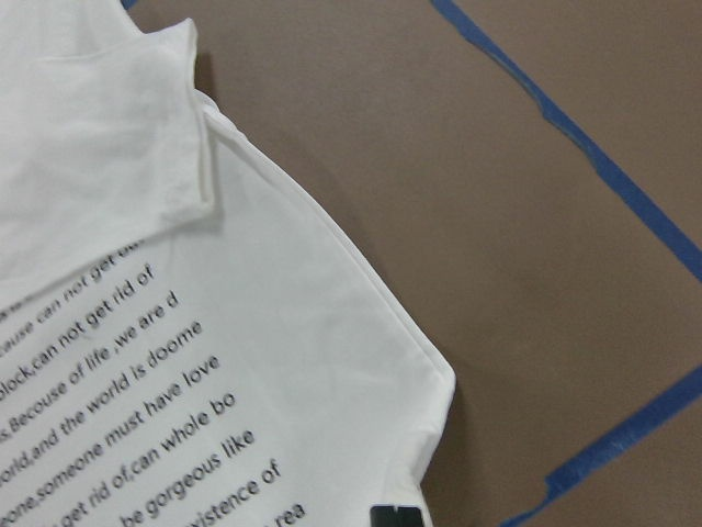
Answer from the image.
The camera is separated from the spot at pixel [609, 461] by 9.1 inches.
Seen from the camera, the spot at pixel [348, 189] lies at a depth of 11.4 inches.
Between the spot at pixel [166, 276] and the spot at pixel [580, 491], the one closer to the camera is the spot at pixel [580, 491].
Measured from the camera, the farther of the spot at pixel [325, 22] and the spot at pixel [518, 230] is the spot at pixel [325, 22].
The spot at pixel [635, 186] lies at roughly 9.9 inches from the camera.
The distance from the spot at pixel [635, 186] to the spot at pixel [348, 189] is 5.8 inches.
